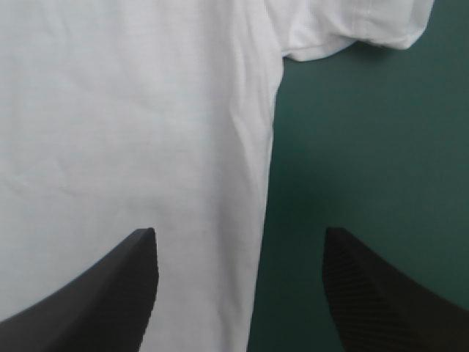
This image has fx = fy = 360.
Input: Which half, bottom or top, does the T-shirt at [137, 103] occupy after the frame is given a three-quarter turn clockwise?
Output: bottom
Input: Because of the T-shirt at [137, 103], which side of the frame is the safe lane, left or right?
Output: right
